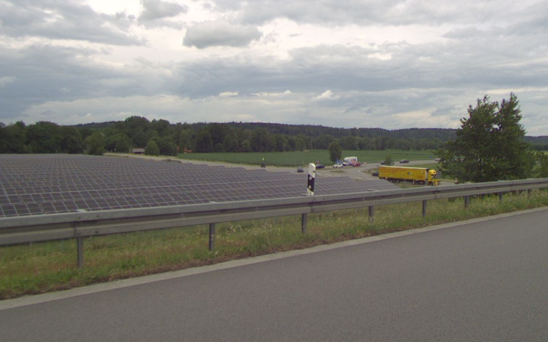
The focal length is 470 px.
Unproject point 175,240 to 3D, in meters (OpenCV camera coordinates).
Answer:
(-9.95, 6.74, 48.20)

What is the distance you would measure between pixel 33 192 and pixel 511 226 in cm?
6183

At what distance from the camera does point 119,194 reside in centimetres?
6538

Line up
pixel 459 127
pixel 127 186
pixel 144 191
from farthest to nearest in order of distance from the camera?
1. pixel 127 186
2. pixel 144 191
3. pixel 459 127

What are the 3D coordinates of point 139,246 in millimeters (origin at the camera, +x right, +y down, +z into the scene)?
(-12776, 6916, 45595)

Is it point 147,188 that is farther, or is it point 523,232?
point 147,188

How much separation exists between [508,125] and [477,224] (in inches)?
752

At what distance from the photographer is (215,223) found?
7569 millimetres

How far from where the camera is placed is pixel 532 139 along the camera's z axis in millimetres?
25751

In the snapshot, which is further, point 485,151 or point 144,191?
point 144,191

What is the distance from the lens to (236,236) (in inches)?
1995

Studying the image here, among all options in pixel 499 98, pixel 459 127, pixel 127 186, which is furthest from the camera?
pixel 127 186

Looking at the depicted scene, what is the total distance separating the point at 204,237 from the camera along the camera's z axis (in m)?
50.6

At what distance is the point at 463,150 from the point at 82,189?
52.3 meters

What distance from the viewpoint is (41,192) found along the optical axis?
199 feet

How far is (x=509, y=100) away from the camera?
26.4 meters

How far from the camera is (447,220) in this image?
33.4ft

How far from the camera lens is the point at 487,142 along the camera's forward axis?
27674 mm

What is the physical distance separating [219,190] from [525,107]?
149 ft

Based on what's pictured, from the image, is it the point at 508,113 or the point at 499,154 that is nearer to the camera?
the point at 499,154

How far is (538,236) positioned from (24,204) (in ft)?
174

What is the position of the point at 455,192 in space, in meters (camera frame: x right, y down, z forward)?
(4.44, 0.51, 11.33)

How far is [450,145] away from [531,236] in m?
20.2
